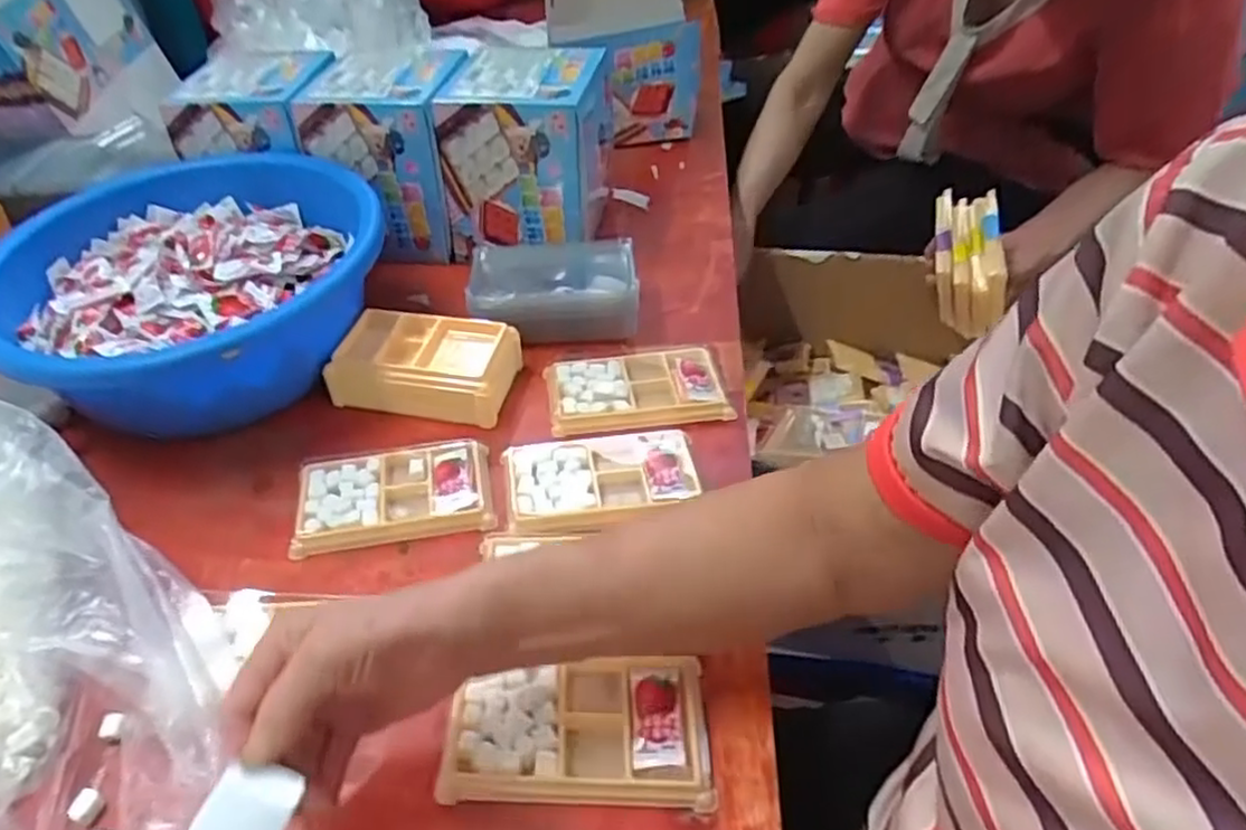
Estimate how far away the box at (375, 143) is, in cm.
77.5
